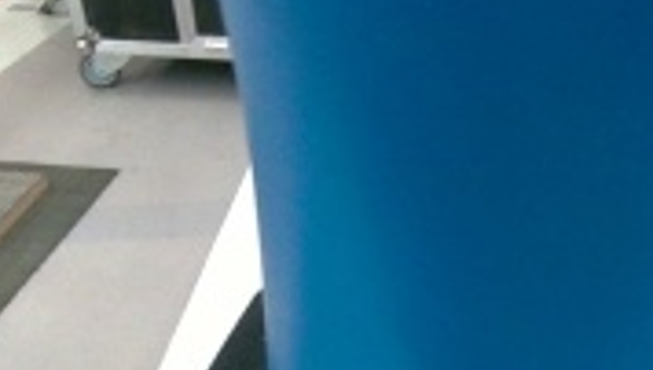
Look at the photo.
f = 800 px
distance from camera to the spot at pixel (104, 342)? No need to be exact. Answer in a sentence. In this image, the depth of the spot at pixel (104, 342) is roughly 1.3 meters.
Is the gap between the camera and the spot at pixel (365, 104) smaller than 0.08 meters? Yes or no? Yes.
The spot at pixel (56, 75) is how far from the camera? No need to be exact. Answer in a sentence. The spot at pixel (56, 75) lies at roughly 2.3 meters from the camera.
